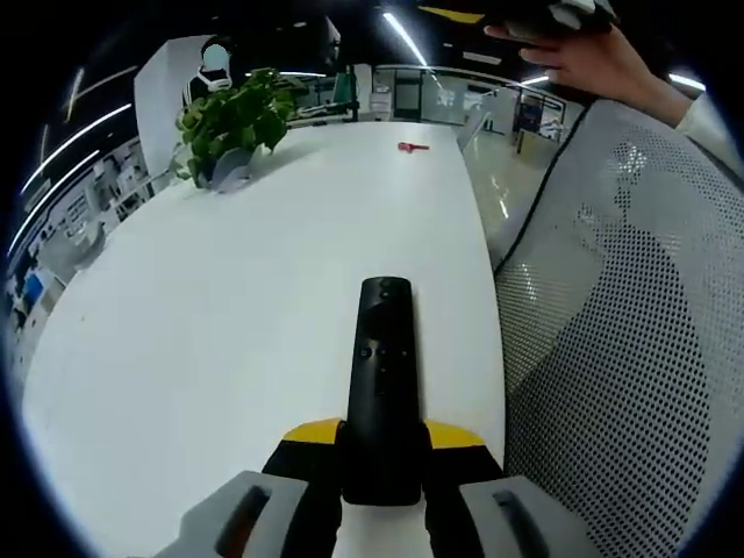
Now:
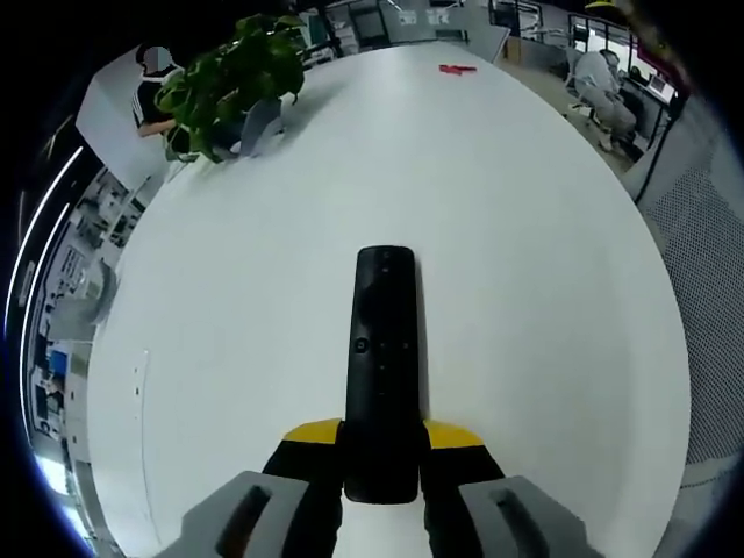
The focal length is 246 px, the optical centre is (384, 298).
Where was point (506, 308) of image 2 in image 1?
[254, 315]
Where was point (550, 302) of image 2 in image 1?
[288, 320]
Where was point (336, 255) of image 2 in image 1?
[204, 266]
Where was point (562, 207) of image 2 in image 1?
[368, 256]
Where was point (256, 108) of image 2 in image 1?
[230, 154]
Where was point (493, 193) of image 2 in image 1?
[314, 243]
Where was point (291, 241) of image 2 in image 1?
[193, 254]
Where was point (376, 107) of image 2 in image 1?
[311, 173]
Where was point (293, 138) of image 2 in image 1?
[247, 186]
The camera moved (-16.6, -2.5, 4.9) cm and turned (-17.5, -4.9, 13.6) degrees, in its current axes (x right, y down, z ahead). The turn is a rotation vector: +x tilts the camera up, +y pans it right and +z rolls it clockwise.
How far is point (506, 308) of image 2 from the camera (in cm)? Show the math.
Match in image 1: (254, 315)
Lens distortion: too large to triangulate
Estimated depth ~ 14.0 cm
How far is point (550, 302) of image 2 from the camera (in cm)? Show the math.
Match in image 1: (288, 320)
Lens distortion: too large to triangulate
Estimated depth ~ 13.4 cm
